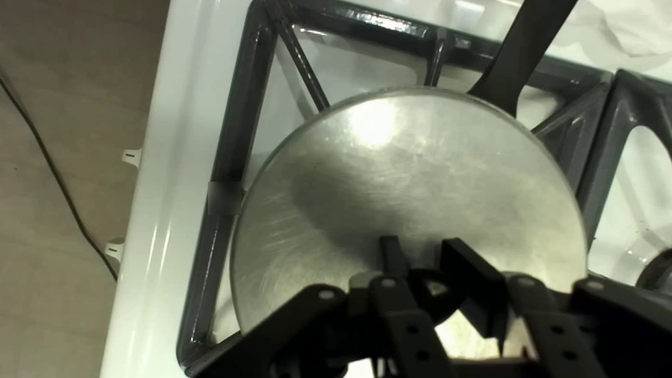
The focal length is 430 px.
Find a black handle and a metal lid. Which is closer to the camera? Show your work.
Black handle: at (516, 51), depth ≈ 19.7 cm
Metal lid: at (414, 165), depth ≈ 16.8 cm
Compare the depths: 16.8 < 19.7
Closer to the camera: metal lid
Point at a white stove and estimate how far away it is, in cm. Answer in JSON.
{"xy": [647, 225], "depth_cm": 29.7}
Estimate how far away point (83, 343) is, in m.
1.317
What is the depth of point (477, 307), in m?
0.128
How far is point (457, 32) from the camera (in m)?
0.266
